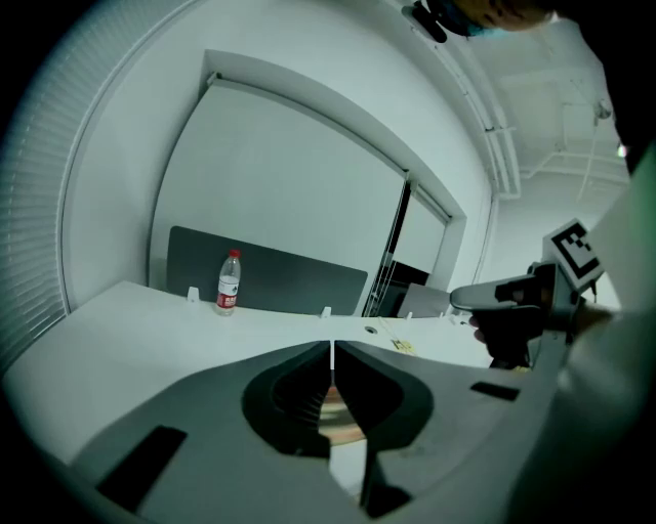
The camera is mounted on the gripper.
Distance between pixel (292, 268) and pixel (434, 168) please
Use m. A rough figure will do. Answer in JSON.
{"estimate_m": 1.13}
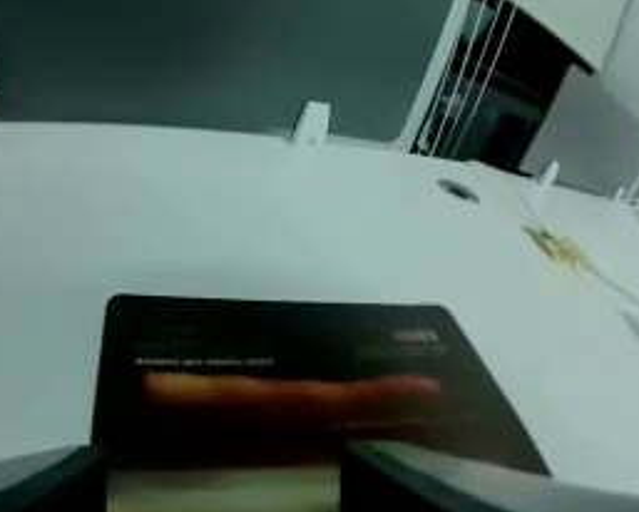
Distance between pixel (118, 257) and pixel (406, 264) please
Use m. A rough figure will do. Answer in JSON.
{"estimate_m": 0.23}
